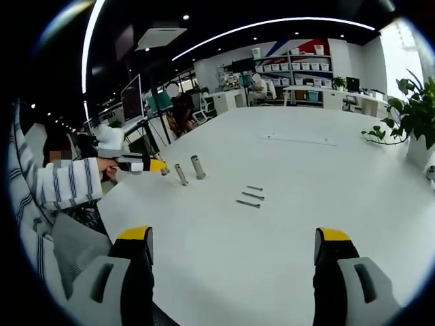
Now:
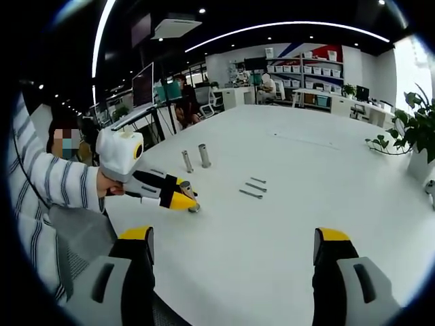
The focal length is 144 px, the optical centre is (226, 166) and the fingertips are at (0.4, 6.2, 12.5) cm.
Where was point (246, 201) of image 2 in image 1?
[244, 211]
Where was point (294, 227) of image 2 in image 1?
[295, 234]
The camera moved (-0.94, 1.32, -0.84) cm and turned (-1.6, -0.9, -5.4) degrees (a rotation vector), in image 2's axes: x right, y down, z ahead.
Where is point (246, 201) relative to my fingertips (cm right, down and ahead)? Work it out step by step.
In image 1: (244, 211)
Lens distortion: small
Without the rotation = (244, 211) rotated by (1.6, 0.9, 5.4) degrees = (242, 208)
Disparity in y = 208 - 201 = 7 px, too small to triangulate
Depth by eye: about 27.6 cm
Right of the camera: about 3.9 cm
Down from the camera: about 6.9 cm
From the fingertips = (right, down, depth) - fingertips = (3.9, 6.9, 27.6) - (0.4, 6.2, 12.5) = (3.5, 0.7, 15.1) cm
Is that point where the fingertips would close? no
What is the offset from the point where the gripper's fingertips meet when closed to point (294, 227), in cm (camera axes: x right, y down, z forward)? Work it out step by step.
In image 1: (295, 234)
Lens distortion: too large to triangulate
Depth by eye: about 20.7 cm
Right of the camera: about 11.3 cm
Down from the camera: about 10.3 cm
From the fingertips = (right, down, depth) - fingertips = (11.3, 10.3, 20.7) - (0.4, 6.2, 12.5) = (10.9, 4.1, 8.2) cm
Is that point where the fingertips would close? no
